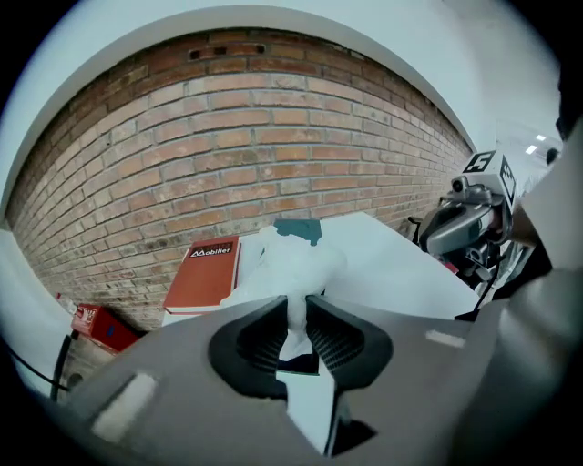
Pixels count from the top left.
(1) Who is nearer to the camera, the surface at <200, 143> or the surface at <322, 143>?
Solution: The surface at <200, 143>.
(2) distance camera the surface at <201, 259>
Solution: Roughly 34.5 cm.
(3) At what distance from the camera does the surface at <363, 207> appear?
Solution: Roughly 65.3 cm.
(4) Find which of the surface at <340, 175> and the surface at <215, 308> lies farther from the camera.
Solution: The surface at <340, 175>.
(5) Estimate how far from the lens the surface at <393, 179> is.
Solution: Roughly 63.6 cm.
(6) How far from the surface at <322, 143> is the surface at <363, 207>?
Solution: Roughly 38.5 cm.
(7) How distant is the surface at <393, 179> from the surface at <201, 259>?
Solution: Roughly 94.0 cm.
